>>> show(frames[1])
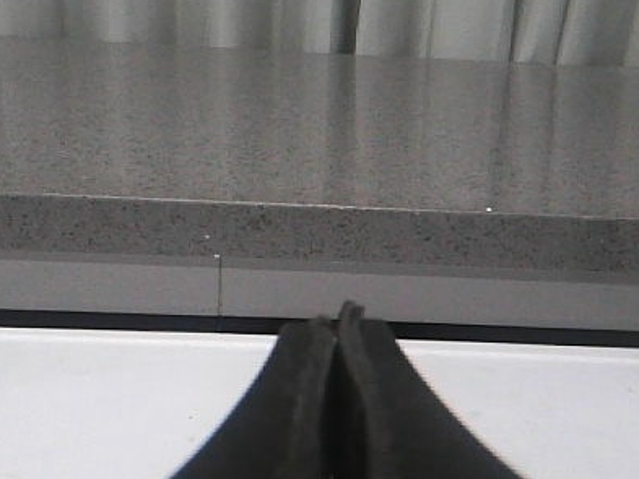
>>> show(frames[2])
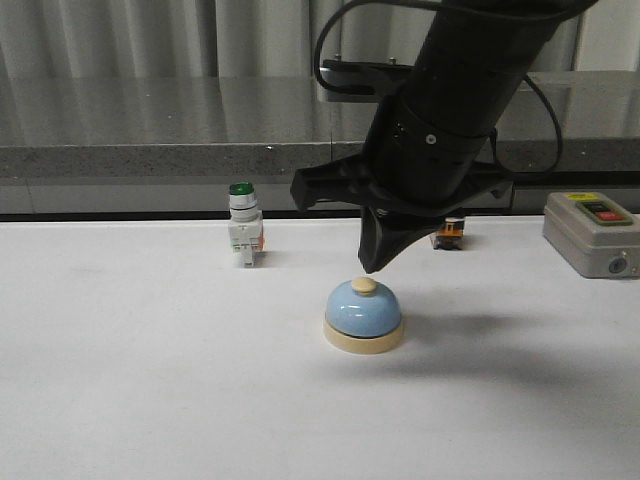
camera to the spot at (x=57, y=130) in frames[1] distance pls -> 65.6 cm
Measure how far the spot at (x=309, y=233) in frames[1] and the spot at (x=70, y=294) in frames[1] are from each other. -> 17.2 cm
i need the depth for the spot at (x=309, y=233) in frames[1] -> 51.9 cm
